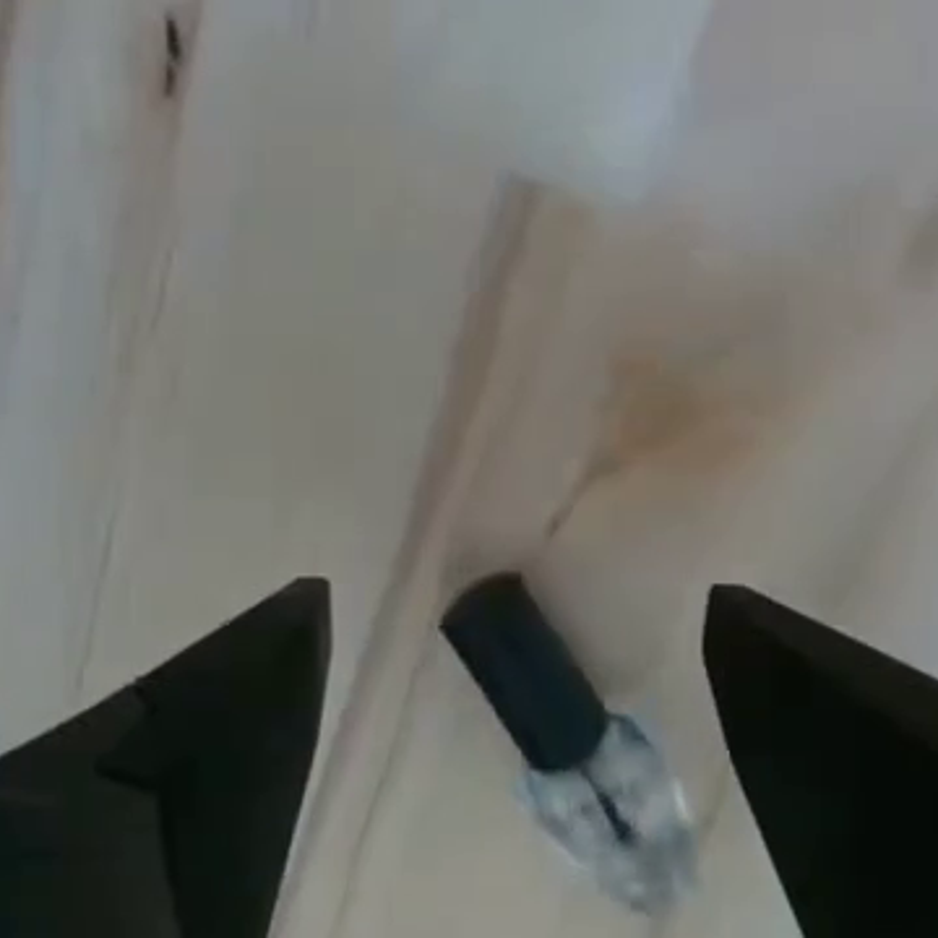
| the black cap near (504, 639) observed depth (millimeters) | 139 |
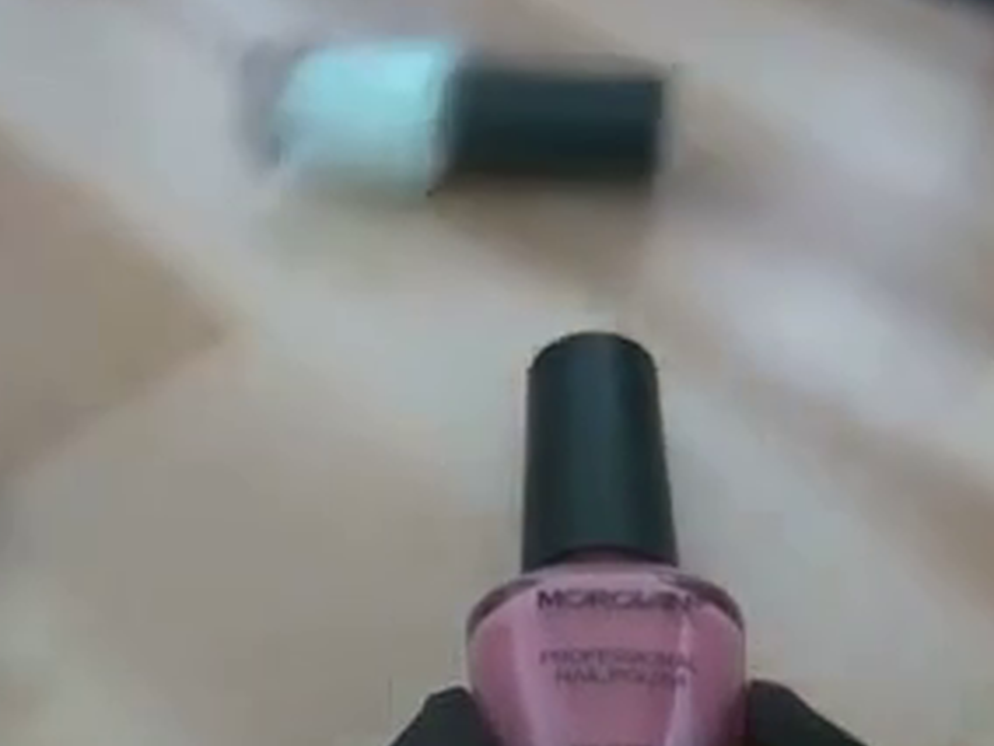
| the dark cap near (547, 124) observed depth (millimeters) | 159 |
